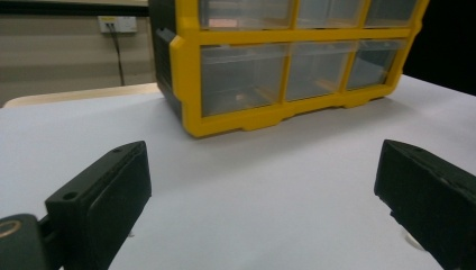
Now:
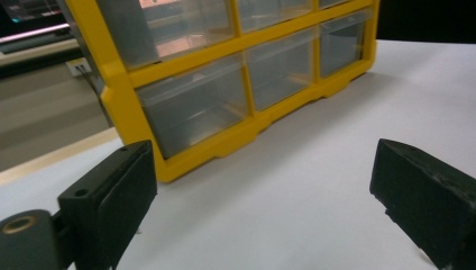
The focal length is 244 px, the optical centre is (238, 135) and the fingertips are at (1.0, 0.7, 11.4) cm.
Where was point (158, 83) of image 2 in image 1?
[219, 47]
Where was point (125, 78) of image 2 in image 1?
[196, 33]
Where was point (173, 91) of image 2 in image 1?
[228, 58]
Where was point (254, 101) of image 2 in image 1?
[286, 91]
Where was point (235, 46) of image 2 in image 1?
[287, 36]
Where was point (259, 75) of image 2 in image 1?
[293, 72]
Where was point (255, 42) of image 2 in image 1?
[304, 38]
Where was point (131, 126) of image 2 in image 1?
[187, 77]
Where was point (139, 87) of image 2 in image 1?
[204, 45]
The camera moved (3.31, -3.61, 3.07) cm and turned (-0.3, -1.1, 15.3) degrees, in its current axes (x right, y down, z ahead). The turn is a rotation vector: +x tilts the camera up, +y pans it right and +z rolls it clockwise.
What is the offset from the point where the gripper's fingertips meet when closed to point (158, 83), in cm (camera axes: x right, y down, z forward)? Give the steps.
In image 1: (219, 47)
Lens distortion: small
Without the rotation = (219, 47) rotated by (0.3, 1.1, -15.3) degrees = (201, 53)
Parallax in x = 201 - 158 = 43 px
Pixels from centre = 201 - 238 = -37 px
Depth = (focal length * move right - pixels from centre * move ahead) / parallax = (244 * 3.31 - (-37) * 3.07) / 43 = (807.64 - (-113.59)) / 43 = 921.23 / 43 = 21.4 cm
Right of the camera = (x - centre x) * depth / focal length = (158 - 238) * 21.4 / 244 = -7.0 cm
Down from the camera = (y - centre y) * depth / focal length = (83 - 135) * 21.4 / 244 = -4.6 cm
Offset = (right, down, depth) - fingertips = (-7.0, -4.6, 21.4) - (1.0, 0.7, 11.4) = (-8.0, -5.3, 10.0) cm
Between the fingers? no
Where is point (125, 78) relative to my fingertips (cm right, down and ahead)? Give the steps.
In image 1: (196, 33)
Lens distortion: small
Without the rotation = (196, 33) rotated by (0.3, 1.1, -15.3) degrees = (175, 46)
Parallax in x = 175 - 125 = 50 px
Pixels from centre = 175 - 238 = -63 px
Depth = (focal length * move right - pixels from centre * move ahead) / parallax = (244 * 3.31 - (-63) * 3.07) / 50 = (807.64 - (-193.41)) / 50 = 1001.05 / 50 = 20.0 cm
Right of the camera = (x - centre x) * depth / focal length = (125 - 238) * 20.0 / 244 = -9.3 cm
Down from the camera = (y - centre y) * depth / focal length = (78 - 135) * 20.0 / 244 = -4.7 cm
Offset = (right, down, depth) - fingertips = (-9.3, -4.7, 20.0) - (1.0, 0.7, 11.4) = (-10.3, -5.4, 8.6) cm
Between the fingers? no
